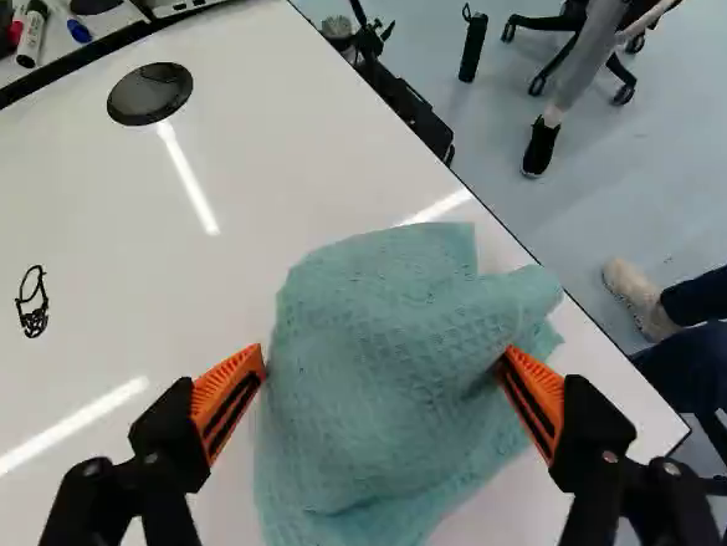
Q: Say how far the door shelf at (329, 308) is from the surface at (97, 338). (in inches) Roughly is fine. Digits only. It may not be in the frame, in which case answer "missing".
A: missing
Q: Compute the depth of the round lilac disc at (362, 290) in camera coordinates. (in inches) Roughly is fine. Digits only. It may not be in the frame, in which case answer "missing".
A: missing
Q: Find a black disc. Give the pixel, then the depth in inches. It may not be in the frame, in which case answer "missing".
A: (150, 93), 12 inches
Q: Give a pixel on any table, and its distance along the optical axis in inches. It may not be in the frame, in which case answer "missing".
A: (131, 274), 10 inches
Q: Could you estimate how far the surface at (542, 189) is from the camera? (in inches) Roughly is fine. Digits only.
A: 45
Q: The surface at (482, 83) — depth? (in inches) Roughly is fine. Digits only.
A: 54
